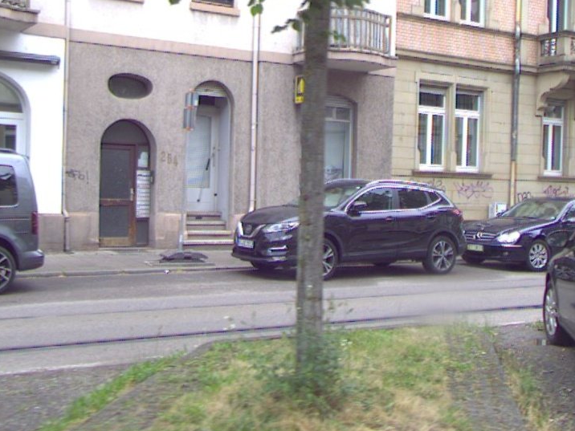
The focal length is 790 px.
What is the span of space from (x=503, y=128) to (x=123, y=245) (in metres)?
11.6

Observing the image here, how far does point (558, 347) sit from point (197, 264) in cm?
710

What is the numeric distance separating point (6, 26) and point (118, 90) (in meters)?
2.62

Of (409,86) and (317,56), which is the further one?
(409,86)

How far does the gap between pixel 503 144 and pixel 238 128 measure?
834 centimetres

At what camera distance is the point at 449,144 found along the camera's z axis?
67.4ft

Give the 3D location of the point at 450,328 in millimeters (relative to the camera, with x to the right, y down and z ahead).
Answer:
(1476, 986, 7353)

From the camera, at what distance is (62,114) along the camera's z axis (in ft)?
48.2

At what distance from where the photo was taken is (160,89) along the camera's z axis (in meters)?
15.9

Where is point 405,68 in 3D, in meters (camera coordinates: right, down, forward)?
(2.87, -3.47, 19.52)

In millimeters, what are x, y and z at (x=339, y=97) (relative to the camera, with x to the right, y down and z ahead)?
(1172, -2639, 18402)

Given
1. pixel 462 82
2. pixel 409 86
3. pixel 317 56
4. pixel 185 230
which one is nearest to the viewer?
pixel 317 56

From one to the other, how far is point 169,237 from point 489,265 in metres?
6.26

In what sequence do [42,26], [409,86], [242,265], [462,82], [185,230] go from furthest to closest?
1. [462,82]
2. [409,86]
3. [185,230]
4. [42,26]
5. [242,265]

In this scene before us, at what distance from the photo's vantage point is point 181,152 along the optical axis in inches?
547

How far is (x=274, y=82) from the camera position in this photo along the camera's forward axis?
17.2 metres

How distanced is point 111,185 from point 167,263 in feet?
10.4

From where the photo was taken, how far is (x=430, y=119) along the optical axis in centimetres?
2094

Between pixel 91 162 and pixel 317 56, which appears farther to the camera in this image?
pixel 91 162

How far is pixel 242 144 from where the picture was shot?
17003 mm

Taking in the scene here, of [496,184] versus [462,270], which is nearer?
[462,270]

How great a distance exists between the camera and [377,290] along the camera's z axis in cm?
1098

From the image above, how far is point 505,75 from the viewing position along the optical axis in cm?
2161
